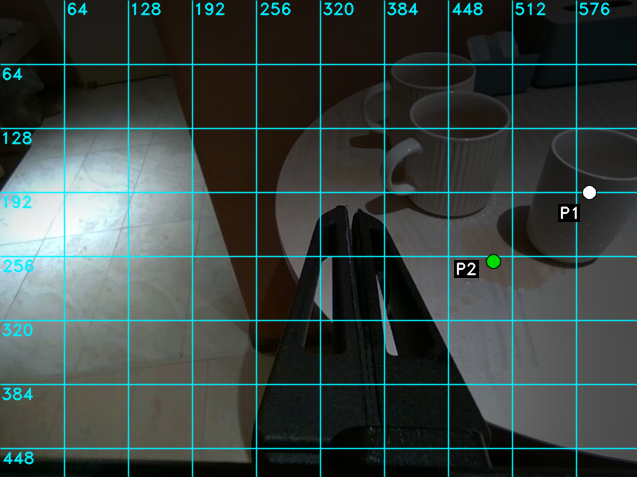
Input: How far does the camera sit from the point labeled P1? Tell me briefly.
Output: The point labeled P1 sits 34.0 centimeters from the camera.
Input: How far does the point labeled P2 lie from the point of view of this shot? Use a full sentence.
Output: Judging by eye, the point labeled P2 is 40.5 centimeters from the camera.
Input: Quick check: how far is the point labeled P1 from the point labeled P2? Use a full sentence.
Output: The distance of the point labeled P1 from the point labeled P2 is about 10.0 centimeters.
